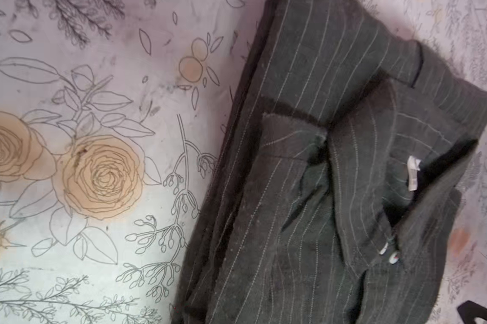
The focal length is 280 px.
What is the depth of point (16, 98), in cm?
11.0
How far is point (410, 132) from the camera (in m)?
0.188
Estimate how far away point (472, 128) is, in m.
0.239
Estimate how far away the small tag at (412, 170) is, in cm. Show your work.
True size ≈ 2.4 cm
Edge pixels: (410, 191), (414, 156)
Apparent size = √((414 − 410)² + (191 − 156)²) = 35 px
Distance from the camera = focal length × true size / apparent size = 280 × 2.4 / 35 = 19.2 cm
